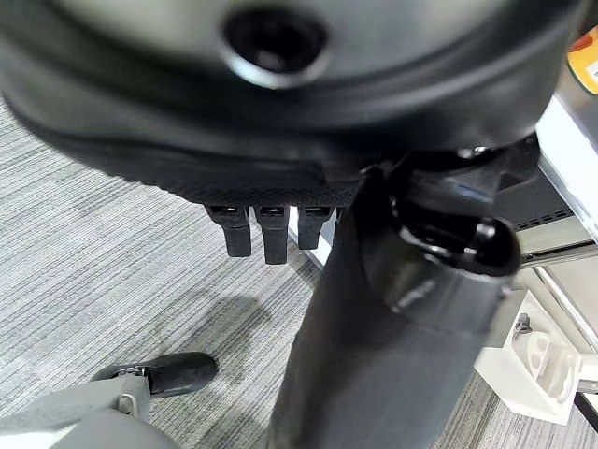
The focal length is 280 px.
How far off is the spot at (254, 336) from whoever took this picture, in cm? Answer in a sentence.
The z-distance from the camera to the spot at (254, 336) is 60.3 centimetres.
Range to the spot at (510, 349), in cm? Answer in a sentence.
The spot at (510, 349) has a depth from the camera of 67.3 centimetres.
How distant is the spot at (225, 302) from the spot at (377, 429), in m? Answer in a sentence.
Going straight from the spot at (377, 429) to the spot at (225, 302) covers 0.573 metres.
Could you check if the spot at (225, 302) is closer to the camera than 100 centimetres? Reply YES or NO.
YES.
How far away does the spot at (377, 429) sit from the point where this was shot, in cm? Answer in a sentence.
The range from the camera to the spot at (377, 429) is 6.7 centimetres.
